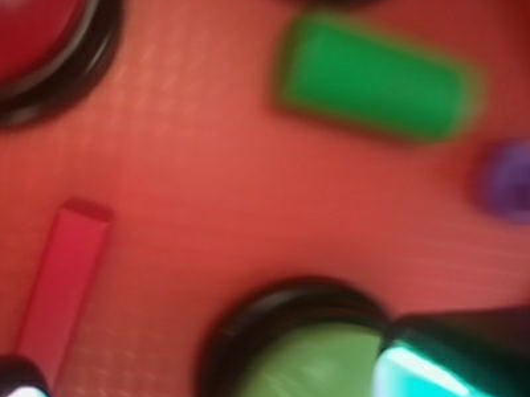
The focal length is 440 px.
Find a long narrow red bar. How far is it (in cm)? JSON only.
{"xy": [82, 221], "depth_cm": 11.8}
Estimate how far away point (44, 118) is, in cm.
14.0
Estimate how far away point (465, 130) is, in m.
0.169
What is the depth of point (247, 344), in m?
0.141
